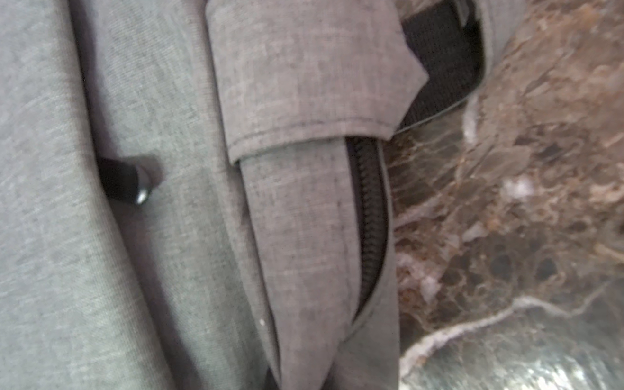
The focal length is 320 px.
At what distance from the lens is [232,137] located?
7.1 centimetres

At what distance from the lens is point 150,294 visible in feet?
0.275

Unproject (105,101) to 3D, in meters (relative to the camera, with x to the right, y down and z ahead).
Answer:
(-0.058, -0.024, 0.084)

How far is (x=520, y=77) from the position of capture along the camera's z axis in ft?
0.374

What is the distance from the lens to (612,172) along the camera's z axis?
10.7 centimetres

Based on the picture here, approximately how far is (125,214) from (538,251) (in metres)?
0.130

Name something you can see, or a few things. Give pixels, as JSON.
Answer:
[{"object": "black zipper", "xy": [368, 215]}]

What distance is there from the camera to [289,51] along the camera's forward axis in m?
0.072

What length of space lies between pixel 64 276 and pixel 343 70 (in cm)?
9.0

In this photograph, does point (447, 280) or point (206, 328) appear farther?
point (447, 280)

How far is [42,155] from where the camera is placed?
0.084 m

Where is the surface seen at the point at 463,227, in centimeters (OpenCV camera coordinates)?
(5.4, 1.1, 12.0)

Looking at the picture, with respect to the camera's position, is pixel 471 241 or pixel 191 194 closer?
pixel 191 194

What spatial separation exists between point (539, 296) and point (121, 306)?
131 millimetres

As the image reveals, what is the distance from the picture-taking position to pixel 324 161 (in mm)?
72

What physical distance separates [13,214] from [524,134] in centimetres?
16.4

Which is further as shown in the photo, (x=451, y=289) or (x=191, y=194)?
(x=451, y=289)

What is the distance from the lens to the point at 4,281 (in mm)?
90
